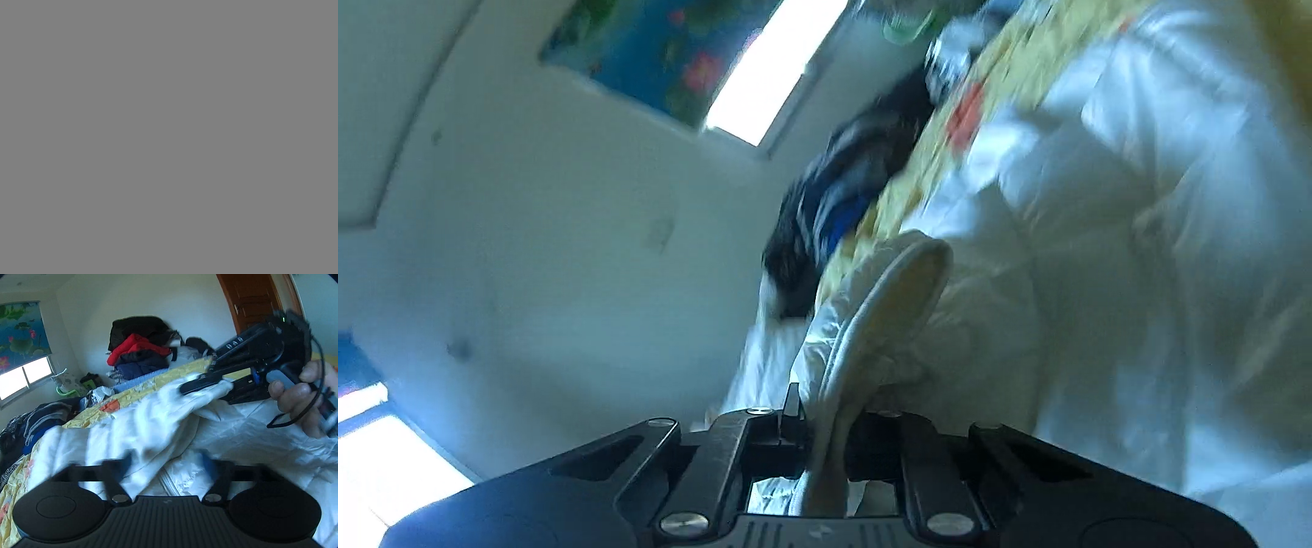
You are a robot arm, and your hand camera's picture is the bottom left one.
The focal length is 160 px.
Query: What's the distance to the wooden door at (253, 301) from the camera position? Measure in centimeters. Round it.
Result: 154 centimeters.
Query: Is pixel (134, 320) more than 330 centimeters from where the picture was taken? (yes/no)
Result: No.
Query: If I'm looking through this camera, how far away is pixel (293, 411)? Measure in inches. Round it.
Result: 5 inches.
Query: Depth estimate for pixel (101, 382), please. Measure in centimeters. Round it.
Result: 244 centimeters.
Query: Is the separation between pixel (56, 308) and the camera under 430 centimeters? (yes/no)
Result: Yes.
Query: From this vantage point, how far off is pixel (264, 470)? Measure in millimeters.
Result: 79 millimeters.
